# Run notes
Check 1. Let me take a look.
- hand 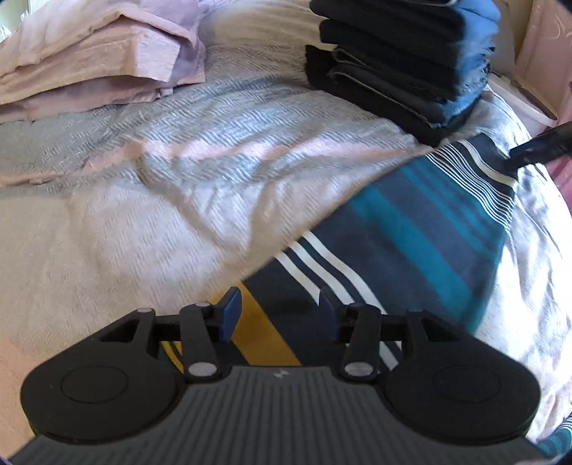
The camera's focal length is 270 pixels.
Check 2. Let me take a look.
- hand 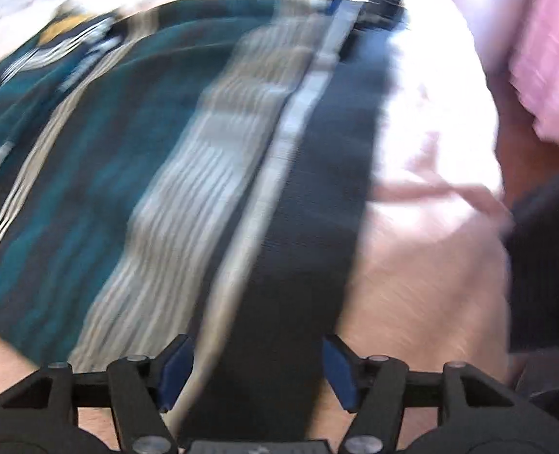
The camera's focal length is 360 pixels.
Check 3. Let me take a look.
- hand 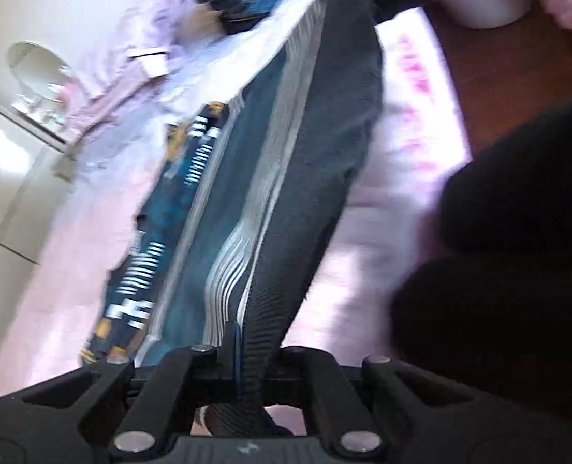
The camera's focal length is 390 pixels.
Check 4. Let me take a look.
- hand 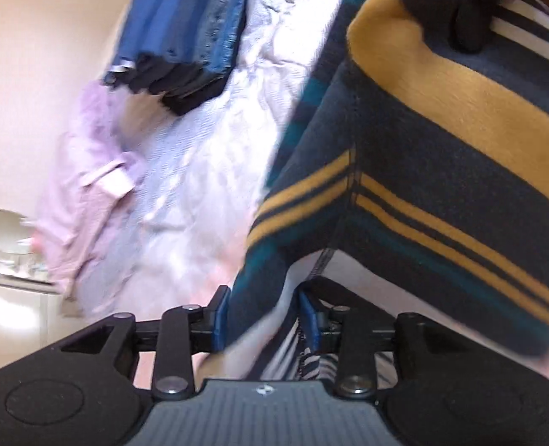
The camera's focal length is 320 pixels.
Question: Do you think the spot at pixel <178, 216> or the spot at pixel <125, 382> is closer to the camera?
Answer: the spot at pixel <125, 382>

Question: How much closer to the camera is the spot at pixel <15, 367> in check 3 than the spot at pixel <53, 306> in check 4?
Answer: 63.4 cm

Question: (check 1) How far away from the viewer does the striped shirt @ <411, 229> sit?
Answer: roughly 20.0 cm

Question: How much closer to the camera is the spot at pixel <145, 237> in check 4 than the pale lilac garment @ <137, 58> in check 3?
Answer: 38.9 cm

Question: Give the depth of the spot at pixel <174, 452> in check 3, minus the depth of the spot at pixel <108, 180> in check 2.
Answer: -19.0 cm

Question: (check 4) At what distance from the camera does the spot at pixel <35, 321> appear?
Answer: roughly 141.7 cm

